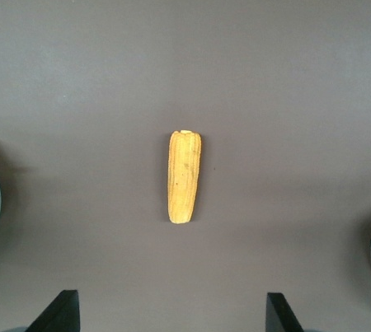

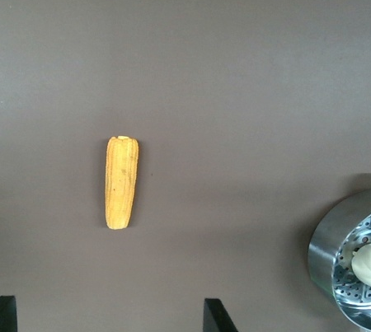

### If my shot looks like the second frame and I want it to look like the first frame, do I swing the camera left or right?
Left.

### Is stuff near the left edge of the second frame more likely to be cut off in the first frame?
No.

